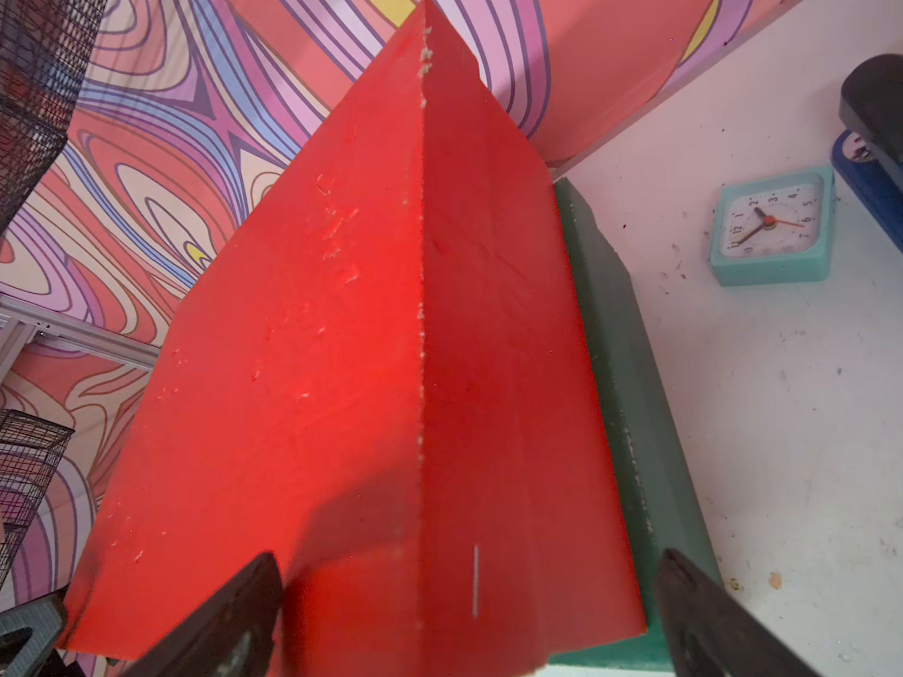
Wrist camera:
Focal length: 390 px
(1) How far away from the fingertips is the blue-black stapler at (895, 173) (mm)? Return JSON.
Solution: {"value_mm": 290}
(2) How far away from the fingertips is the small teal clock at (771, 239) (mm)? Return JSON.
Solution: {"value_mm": 276}
